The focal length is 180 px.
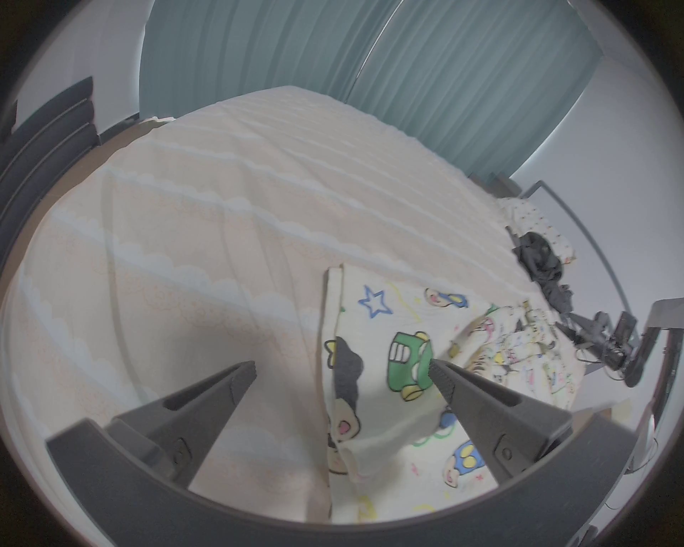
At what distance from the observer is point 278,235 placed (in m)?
0.146

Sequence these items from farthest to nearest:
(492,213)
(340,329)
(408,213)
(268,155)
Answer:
1. (492,213)
2. (408,213)
3. (268,155)
4. (340,329)

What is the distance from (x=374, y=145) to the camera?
16.88 inches

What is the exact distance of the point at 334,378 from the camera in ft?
0.313

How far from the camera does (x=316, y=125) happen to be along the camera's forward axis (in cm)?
36.0

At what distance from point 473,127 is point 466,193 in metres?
1.048

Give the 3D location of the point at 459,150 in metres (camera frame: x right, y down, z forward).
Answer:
(0.982, -1.022, 1.183)

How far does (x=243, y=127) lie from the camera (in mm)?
237

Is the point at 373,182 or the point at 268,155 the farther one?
the point at 373,182

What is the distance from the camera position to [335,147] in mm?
310

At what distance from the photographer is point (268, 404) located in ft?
0.263

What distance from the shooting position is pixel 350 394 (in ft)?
0.298

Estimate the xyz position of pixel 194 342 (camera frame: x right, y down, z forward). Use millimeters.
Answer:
(-80, 38, 81)

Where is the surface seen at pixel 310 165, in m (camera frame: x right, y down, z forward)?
(-0.042, -0.150, 0.233)

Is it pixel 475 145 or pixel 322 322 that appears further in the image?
pixel 475 145

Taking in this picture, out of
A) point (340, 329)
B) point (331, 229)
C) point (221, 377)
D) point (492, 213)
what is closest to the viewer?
point (221, 377)

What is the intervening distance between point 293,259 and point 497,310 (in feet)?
0.789

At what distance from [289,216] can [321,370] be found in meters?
0.132

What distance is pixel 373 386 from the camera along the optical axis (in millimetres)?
97

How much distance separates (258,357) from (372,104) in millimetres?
1493

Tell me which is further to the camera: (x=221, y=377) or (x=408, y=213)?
(x=408, y=213)

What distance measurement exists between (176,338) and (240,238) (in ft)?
0.272

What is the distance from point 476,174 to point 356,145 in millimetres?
1809
